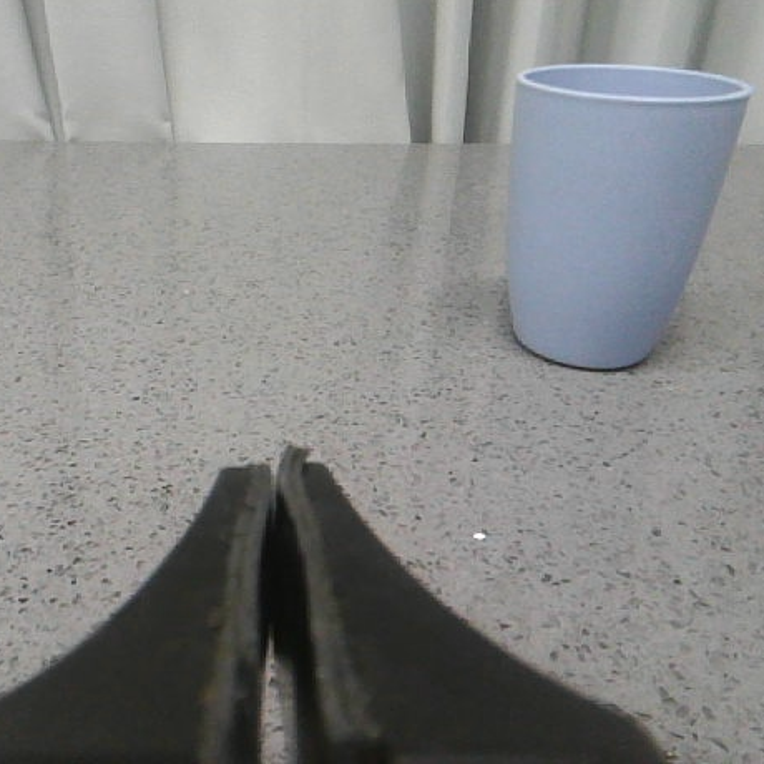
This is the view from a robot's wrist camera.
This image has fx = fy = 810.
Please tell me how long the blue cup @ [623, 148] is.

About 12.0 cm

